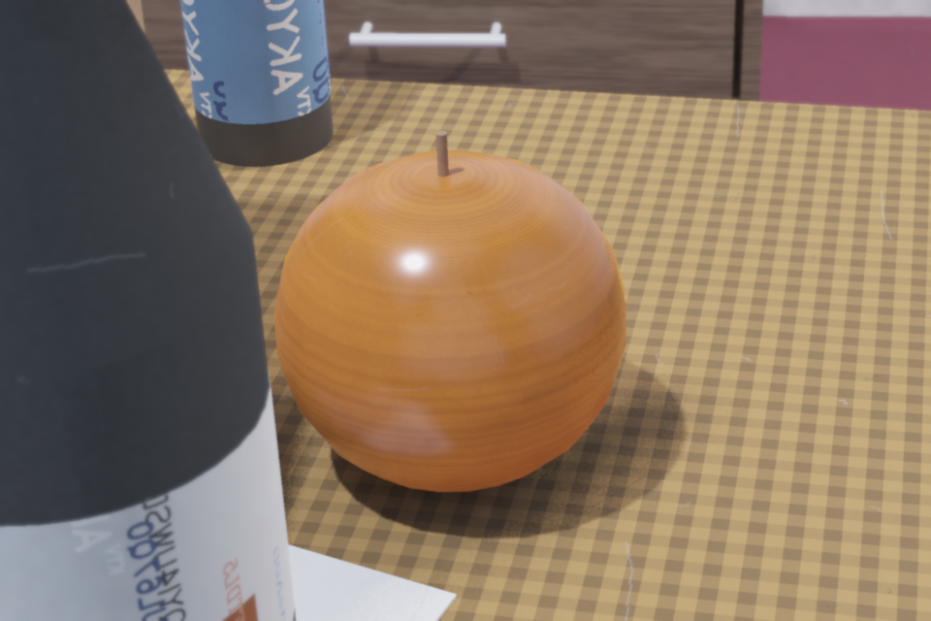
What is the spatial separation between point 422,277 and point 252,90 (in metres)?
0.202

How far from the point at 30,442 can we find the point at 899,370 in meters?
0.295

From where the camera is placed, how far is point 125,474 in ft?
0.821

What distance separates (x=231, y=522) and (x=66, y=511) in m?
0.026

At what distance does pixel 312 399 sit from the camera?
0.423 m

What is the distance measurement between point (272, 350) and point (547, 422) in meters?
0.114

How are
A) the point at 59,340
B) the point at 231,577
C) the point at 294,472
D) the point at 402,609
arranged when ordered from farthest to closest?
the point at 294,472 > the point at 402,609 > the point at 231,577 > the point at 59,340

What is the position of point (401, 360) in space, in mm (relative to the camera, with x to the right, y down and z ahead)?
(-14, 11, 405)

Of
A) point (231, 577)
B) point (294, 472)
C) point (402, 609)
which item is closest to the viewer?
point (231, 577)

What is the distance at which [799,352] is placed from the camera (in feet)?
1.625

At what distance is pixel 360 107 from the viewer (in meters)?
0.639

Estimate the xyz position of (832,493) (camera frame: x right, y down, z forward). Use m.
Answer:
(0.086, 0.043, 0.442)

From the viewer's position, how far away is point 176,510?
0.257m

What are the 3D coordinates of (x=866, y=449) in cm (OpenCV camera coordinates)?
(9.6, 3.3, 45.7)

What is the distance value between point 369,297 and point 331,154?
0.681 feet

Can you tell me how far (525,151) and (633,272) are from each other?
84mm

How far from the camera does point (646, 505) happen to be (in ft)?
1.448

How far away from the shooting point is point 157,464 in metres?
0.252

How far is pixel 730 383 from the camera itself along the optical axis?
0.484 meters

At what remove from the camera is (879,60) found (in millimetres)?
2573

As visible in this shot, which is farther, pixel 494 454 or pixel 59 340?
pixel 494 454

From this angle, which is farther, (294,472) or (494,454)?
(294,472)
